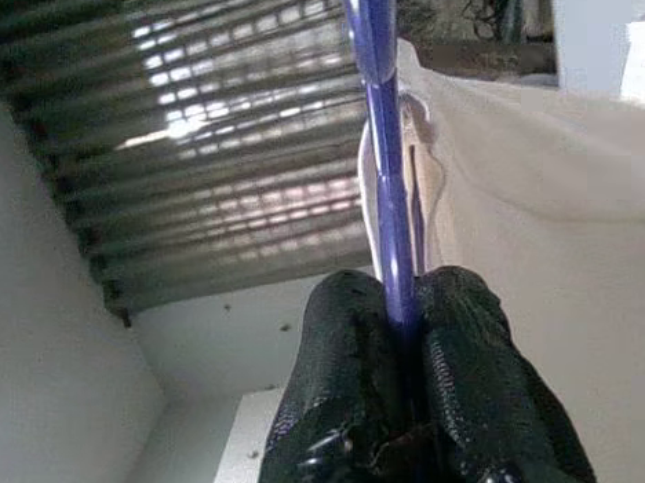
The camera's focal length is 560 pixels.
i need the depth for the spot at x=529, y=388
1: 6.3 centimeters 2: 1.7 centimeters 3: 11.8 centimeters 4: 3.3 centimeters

1: 6.3 centimeters

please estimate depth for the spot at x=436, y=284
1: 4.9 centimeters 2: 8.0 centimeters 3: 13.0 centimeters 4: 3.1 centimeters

2: 8.0 centimeters

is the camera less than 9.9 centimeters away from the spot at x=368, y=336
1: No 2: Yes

2: Yes

